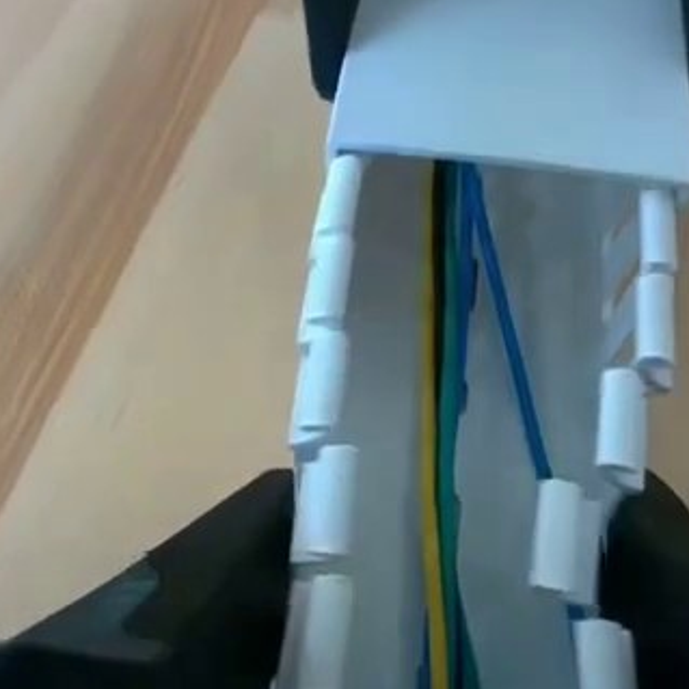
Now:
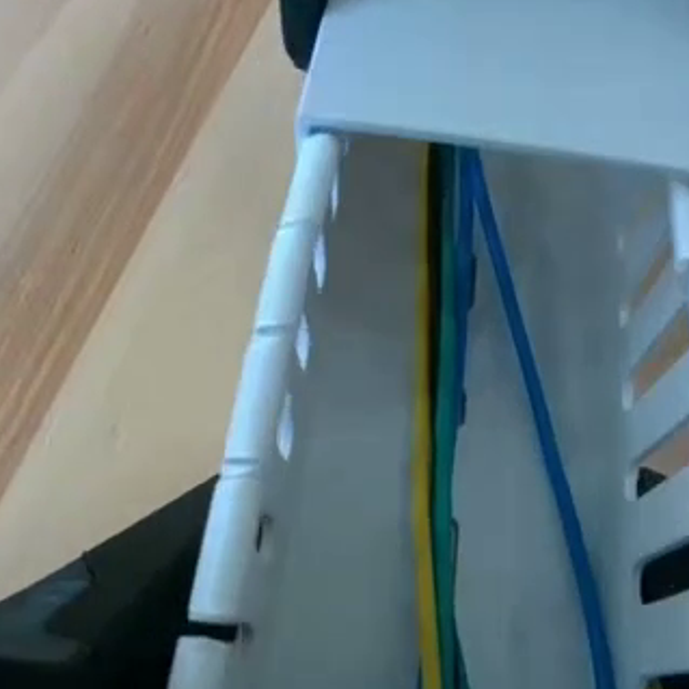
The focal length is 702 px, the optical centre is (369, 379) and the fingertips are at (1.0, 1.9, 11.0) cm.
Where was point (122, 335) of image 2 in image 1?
[125, 329]
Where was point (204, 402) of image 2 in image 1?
[205, 389]
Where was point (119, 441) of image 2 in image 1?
[123, 430]
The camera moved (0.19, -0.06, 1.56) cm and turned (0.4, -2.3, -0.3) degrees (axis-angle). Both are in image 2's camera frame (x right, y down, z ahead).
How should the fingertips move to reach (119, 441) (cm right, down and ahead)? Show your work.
In image 1: (123, 430)
Lens distortion: small
With the camera's turn undone = (123, 430) rotated by (-0.4, 2.3, 0.3) degrees = (154, 433)
Shift in x = 154 - 119 = 35 px
Pixels from centre = 154 - 369 = -215 px
Depth = (focal length * move right - pixels from centre * move ahead) / shift = (702 * 0.19 - (-215) * 1.56) / 35 = (133.38 - (-335.4)) / 35 = 468.78 / 35 = 13.4 cm
Right of the camera = (x - centre x) * depth / focal length = (119 - 369) * 13.4 / 702 = -4.8 cm
Down from the camera = (y - centre y) * depth / focal length = (441 - 379) * 13.4 / 702 = 1.2 cm
Offset = (right, down, depth) - fingertips = (-4.8, 1.2, 13.4) - (1.0, 1.9, 11.0) = (-5.8, -0.7, 2.4) cm
Between the fingers? no
